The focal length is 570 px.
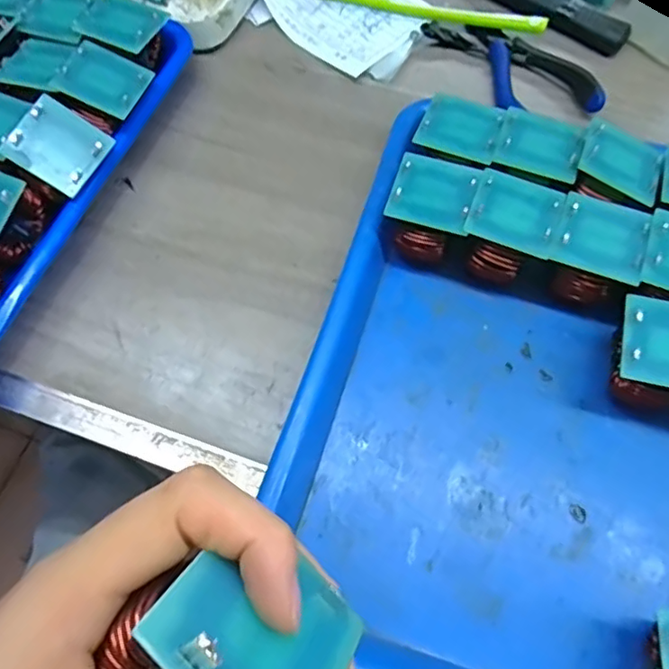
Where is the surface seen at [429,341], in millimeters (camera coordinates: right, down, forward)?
(55, 4, 330)

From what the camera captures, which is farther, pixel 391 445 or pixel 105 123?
pixel 105 123

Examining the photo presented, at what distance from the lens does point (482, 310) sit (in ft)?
1.106

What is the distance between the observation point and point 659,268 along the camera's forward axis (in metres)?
0.289

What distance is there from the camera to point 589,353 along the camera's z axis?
32.1cm

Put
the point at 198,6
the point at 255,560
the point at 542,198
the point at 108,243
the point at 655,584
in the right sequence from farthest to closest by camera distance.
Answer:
the point at 198,6, the point at 108,243, the point at 542,198, the point at 655,584, the point at 255,560

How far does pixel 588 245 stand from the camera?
11.82 inches

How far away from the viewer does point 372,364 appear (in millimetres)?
322

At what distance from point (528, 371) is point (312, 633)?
0.736 ft

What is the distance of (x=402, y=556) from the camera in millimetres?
276

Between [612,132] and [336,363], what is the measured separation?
0.208m

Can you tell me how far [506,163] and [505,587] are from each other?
0.227 m

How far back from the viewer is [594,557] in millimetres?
274

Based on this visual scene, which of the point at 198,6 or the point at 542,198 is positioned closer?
the point at 542,198

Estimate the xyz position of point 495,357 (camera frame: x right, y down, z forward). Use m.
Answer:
(0.092, 0.013, 0.323)

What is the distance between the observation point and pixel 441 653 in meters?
0.258

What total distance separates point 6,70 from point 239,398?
0.853 ft

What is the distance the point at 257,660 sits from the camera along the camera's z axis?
0.383ft

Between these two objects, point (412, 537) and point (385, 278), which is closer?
point (412, 537)

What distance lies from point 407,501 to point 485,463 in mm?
46

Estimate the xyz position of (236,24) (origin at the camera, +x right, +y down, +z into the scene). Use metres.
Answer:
(-0.075, -0.236, 0.442)

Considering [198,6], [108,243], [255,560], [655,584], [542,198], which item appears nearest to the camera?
[255,560]

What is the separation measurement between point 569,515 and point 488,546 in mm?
45
